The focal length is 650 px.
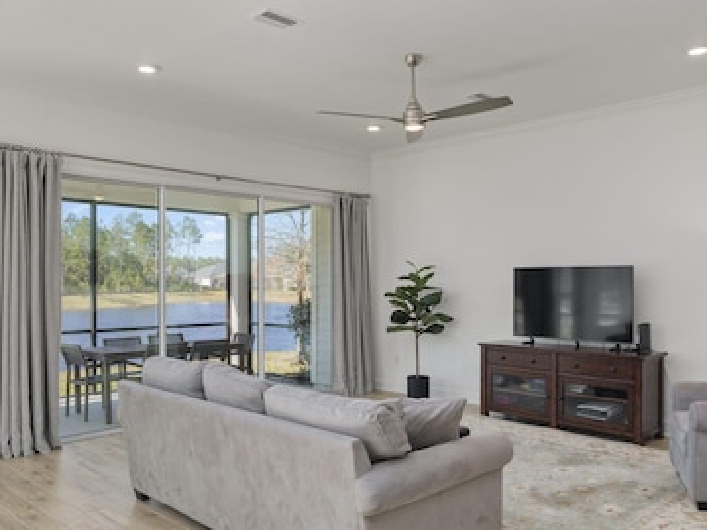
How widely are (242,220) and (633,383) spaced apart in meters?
4.17

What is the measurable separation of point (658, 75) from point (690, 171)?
981 mm

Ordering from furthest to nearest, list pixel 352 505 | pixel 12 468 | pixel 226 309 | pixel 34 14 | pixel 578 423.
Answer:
1. pixel 226 309
2. pixel 578 423
3. pixel 12 468
4. pixel 34 14
5. pixel 352 505

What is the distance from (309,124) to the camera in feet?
21.6

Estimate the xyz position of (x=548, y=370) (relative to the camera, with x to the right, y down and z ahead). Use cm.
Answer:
(179, 96, 585)

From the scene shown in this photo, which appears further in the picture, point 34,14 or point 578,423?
point 578,423

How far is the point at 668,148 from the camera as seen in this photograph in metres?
5.69

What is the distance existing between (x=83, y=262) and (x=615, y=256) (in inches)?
190

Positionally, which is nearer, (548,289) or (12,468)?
(12,468)

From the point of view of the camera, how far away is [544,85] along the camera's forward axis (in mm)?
5315

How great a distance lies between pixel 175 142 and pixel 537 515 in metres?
4.64

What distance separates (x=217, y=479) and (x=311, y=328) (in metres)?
4.37

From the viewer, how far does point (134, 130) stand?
19.7ft

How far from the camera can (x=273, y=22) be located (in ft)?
13.1

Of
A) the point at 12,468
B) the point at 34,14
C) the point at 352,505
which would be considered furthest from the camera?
the point at 12,468

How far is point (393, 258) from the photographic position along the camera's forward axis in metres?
7.93

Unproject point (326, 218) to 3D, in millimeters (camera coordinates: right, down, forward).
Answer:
(-315, -544, 7750)

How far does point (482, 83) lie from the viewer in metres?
5.18

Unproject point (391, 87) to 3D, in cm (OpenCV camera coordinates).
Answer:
(31, -143, 529)

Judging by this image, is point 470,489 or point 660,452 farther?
point 660,452

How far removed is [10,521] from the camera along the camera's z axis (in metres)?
3.65

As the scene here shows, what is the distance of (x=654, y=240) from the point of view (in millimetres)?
5779

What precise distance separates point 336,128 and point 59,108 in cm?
261
